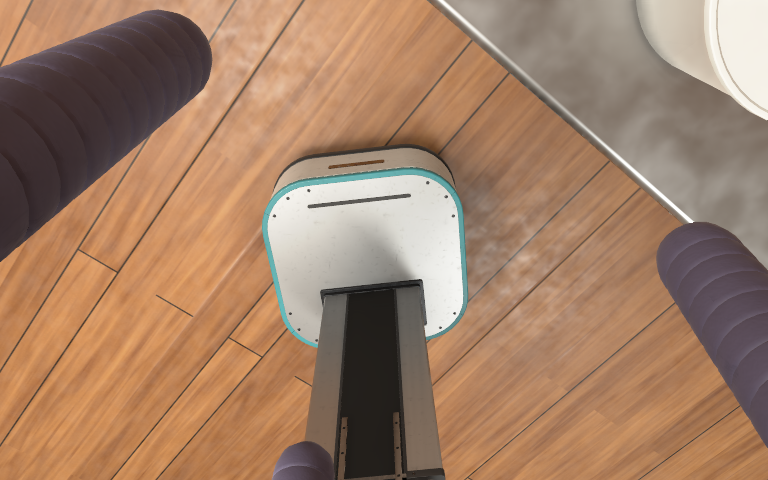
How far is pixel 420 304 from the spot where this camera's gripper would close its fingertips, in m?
1.30

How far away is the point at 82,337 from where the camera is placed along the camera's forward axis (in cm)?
189.5

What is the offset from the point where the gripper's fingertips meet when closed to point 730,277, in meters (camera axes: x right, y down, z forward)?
(0.060, -0.001, -0.035)

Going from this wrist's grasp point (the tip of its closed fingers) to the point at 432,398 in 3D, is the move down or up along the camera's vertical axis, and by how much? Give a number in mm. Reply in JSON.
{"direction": "down", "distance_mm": 296}

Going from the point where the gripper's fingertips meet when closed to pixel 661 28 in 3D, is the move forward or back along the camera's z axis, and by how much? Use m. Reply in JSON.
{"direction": "forward", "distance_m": 0.417}

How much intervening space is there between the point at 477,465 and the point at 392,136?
50.80 inches

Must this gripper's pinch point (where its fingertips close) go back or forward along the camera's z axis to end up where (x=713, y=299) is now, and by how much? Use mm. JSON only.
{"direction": "back", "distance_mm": 36}

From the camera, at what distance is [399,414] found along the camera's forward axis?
3.613 feet

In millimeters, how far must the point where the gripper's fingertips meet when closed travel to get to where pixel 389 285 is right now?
1375

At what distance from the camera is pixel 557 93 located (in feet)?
2.11

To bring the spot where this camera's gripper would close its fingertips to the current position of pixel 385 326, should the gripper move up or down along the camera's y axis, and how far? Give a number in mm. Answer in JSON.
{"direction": "down", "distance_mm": 192}

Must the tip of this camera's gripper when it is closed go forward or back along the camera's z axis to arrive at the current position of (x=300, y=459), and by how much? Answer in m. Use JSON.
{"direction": "forward", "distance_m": 0.018}

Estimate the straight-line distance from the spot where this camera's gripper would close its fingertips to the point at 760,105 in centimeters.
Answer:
47.4

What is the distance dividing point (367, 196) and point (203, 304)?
2.453 feet

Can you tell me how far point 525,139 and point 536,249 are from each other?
348 mm

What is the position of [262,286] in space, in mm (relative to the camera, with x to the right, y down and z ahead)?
(-375, 143, 1818)

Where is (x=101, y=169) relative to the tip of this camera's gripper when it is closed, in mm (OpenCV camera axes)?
(-38, -17, -66)

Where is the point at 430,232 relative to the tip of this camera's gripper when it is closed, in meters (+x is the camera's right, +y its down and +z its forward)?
(0.113, -0.026, 1.313)

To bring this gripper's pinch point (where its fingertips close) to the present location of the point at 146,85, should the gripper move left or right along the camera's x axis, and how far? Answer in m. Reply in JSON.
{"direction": "left", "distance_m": 0.036}

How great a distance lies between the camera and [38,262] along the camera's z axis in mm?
1771
